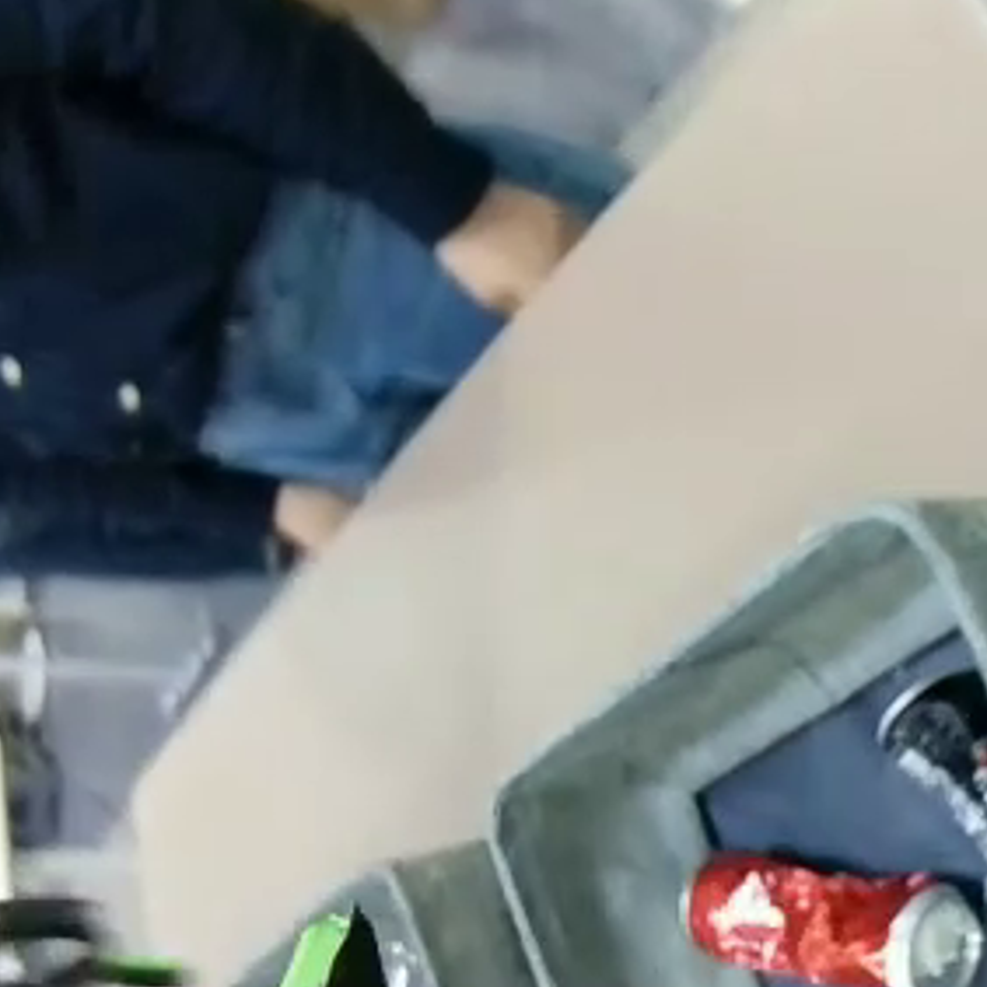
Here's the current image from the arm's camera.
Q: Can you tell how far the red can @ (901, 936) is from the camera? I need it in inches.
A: 19.1
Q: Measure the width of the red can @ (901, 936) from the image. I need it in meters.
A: 0.047
